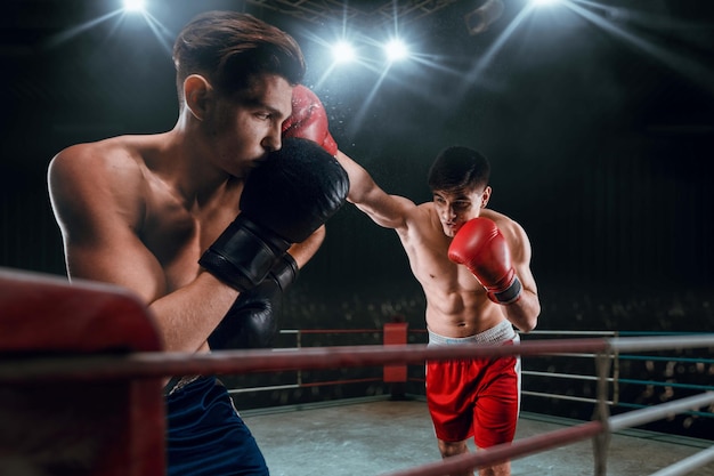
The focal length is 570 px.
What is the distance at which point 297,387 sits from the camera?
5.07m

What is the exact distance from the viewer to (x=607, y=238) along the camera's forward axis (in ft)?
14.8

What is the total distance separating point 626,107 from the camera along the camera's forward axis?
4480 mm

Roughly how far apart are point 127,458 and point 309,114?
1.34 meters

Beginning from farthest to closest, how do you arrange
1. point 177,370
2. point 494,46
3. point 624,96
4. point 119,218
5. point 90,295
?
point 494,46 > point 624,96 > point 119,218 > point 177,370 > point 90,295

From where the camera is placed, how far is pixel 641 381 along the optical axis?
13.1 feet

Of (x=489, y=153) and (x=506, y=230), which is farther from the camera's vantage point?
(x=489, y=153)

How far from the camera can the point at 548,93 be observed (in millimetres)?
4977

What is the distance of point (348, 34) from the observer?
205 inches

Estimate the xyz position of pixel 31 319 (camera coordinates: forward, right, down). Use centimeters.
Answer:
(29, -17, 4)

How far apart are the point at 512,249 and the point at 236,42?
1722 millimetres

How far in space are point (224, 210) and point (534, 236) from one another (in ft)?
13.6

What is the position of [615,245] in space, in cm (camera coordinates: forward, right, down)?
(446, 204, 6)

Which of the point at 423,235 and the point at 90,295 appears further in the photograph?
the point at 423,235

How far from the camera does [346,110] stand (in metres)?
6.02

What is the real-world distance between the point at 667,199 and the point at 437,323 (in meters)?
2.67

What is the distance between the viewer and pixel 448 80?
5.73 metres

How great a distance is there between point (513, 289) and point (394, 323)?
355 centimetres

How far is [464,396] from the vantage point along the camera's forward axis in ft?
7.20

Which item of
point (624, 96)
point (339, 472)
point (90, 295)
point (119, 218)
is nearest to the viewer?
point (90, 295)

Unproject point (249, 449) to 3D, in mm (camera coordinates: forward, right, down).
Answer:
(1179, -225, 440)

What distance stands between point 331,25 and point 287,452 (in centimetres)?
362

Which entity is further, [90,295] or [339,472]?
[339,472]
